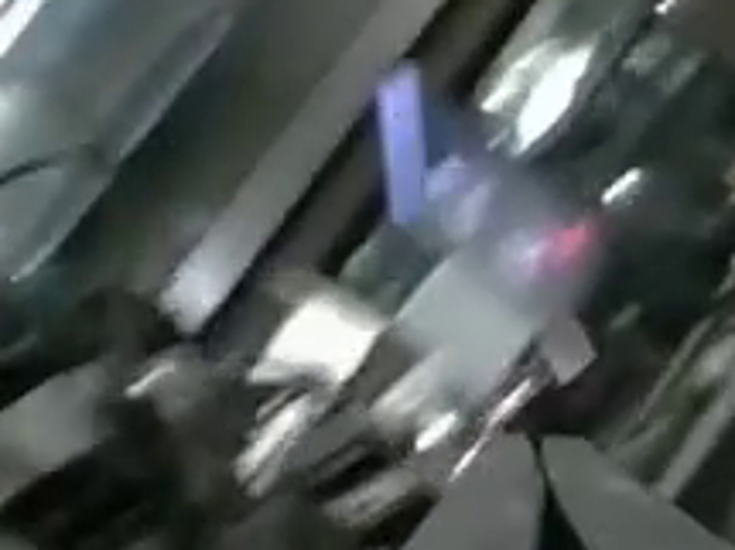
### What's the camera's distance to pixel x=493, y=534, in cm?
Approximately 8.1 cm

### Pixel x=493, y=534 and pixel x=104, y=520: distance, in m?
Approximately 0.294 m

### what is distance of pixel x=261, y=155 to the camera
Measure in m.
Approximately 3.814 m

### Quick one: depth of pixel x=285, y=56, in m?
Approximately 3.844 m

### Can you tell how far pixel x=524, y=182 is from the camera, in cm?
Approximately 119.6 cm

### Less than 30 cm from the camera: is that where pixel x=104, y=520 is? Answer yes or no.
No

